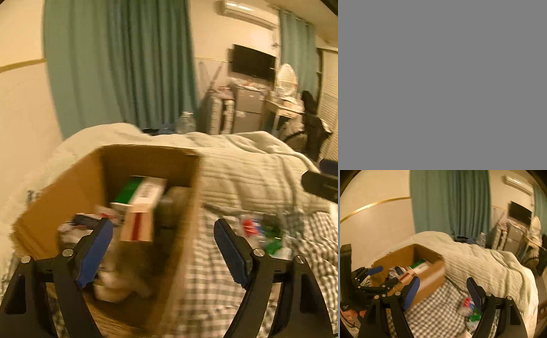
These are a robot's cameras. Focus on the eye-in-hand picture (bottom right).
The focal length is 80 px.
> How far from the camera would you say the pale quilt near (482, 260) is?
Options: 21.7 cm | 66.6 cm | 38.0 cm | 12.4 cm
38.0 cm
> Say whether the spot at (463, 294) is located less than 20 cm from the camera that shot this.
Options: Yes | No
No
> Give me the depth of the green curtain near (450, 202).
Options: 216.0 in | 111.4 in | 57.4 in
57.4 in
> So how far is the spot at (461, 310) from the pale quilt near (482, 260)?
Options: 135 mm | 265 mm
265 mm
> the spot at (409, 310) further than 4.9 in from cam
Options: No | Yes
Yes
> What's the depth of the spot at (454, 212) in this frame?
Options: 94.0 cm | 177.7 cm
177.7 cm
